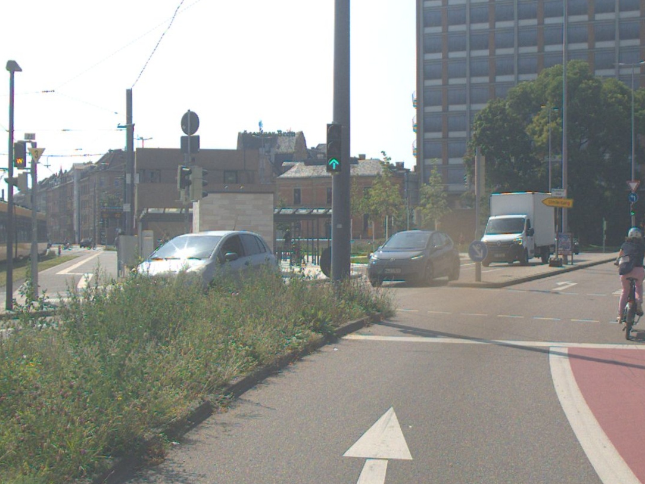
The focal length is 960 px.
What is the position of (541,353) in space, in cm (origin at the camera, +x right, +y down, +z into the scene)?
(281, 137, 1229)

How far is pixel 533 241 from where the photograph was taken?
44.2m

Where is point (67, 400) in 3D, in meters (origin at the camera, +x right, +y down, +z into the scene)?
(-1.57, 0.93, 5.98)

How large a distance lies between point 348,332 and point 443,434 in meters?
6.93

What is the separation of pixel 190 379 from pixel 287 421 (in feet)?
3.32

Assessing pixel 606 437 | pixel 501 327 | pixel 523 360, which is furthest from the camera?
pixel 501 327

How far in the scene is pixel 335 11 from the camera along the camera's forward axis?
56.0 ft

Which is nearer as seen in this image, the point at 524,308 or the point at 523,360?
the point at 523,360

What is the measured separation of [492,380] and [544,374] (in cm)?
89

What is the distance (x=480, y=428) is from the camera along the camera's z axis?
7.61 m

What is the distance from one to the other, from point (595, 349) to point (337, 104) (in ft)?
21.6

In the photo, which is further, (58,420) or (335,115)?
(335,115)

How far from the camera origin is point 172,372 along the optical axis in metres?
7.77

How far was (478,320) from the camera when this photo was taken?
54.1 ft

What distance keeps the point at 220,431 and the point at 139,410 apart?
3.83 feet

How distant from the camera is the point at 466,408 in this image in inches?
332

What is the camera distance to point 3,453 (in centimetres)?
567

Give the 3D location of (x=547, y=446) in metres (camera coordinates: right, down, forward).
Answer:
(1.63, 1.41, 6.92)

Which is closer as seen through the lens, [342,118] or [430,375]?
[430,375]

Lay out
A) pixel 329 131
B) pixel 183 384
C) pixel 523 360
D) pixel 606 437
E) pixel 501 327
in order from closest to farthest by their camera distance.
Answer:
pixel 606 437 → pixel 183 384 → pixel 523 360 → pixel 501 327 → pixel 329 131

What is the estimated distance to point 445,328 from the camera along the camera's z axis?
48.9ft

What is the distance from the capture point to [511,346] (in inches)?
510

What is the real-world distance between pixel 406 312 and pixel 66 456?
498 inches
